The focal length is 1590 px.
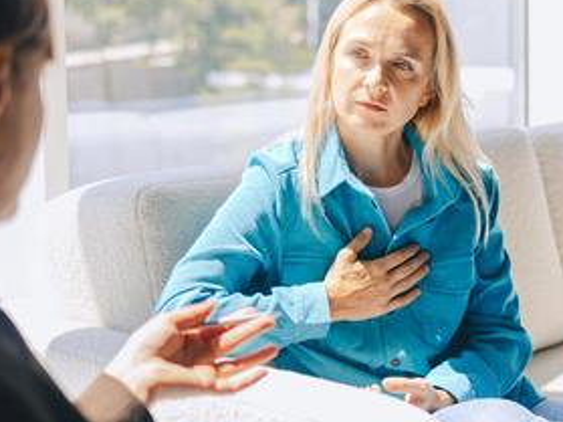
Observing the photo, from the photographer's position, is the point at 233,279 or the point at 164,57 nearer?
the point at 233,279

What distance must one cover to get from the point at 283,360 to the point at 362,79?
421mm

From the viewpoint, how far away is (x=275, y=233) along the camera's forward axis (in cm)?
227

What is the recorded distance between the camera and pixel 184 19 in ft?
12.7

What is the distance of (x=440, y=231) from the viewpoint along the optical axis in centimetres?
235

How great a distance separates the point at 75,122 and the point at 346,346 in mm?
1374

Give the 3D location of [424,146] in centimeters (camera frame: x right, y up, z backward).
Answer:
(22, 10, -239)

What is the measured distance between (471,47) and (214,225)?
242cm

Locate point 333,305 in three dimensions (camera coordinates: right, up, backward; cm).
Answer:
(7, -13, -220)

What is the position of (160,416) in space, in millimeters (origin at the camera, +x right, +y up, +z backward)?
(-158, -268, -2081)

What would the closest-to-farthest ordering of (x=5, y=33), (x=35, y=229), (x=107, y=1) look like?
(x=5, y=33) → (x=35, y=229) → (x=107, y=1)

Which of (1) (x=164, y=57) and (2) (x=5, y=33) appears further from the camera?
(1) (x=164, y=57)

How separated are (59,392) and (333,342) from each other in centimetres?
127

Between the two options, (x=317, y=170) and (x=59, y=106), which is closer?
(x=317, y=170)

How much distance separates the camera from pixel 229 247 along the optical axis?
2.22m

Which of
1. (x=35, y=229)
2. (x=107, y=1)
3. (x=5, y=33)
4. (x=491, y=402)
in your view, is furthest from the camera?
(x=107, y=1)

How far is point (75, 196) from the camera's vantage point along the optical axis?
2392mm

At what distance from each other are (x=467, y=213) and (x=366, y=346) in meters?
0.26

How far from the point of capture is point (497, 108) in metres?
4.67

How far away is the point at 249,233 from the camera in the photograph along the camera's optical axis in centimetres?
225

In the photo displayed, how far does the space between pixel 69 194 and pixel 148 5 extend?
148 centimetres

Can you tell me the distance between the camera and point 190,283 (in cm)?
216

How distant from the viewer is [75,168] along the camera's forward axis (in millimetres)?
3439
